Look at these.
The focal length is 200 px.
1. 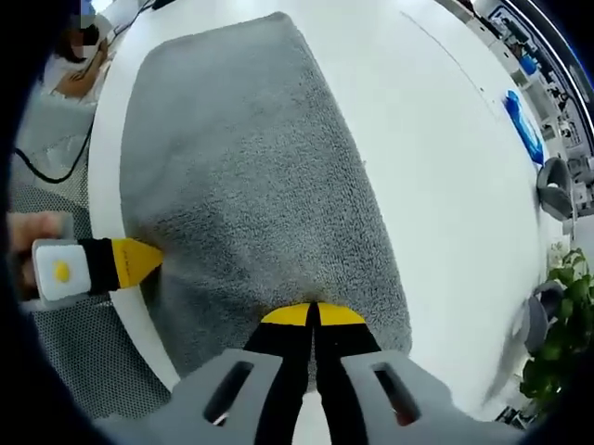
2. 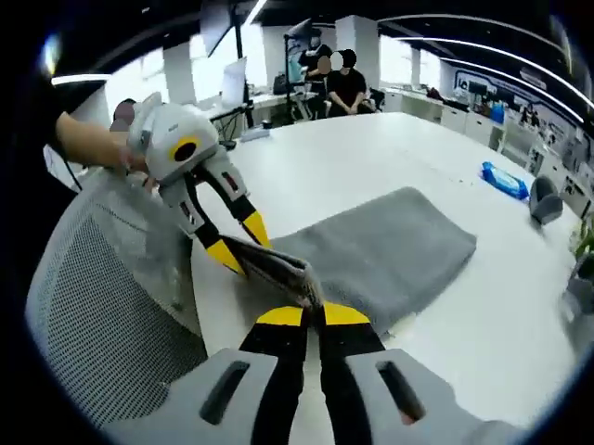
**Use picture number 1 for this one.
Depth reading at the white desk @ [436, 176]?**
Roughly 5.6 inches.

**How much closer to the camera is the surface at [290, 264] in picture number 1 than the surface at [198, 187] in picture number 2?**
13.2 inches.

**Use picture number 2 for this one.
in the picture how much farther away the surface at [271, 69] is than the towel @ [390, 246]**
Roughly 134.5 inches.

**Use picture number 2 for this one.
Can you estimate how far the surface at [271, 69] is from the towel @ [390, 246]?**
Roughly 197.5 inches.

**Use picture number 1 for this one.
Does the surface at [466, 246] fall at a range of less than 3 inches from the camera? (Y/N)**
N.

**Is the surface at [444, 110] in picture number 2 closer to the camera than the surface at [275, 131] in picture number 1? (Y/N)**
N.

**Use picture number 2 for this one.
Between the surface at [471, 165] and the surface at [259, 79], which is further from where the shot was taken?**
The surface at [259, 79].

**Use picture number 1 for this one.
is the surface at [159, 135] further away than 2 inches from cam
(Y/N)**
Y.

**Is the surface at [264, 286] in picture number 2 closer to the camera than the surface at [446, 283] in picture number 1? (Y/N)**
N.

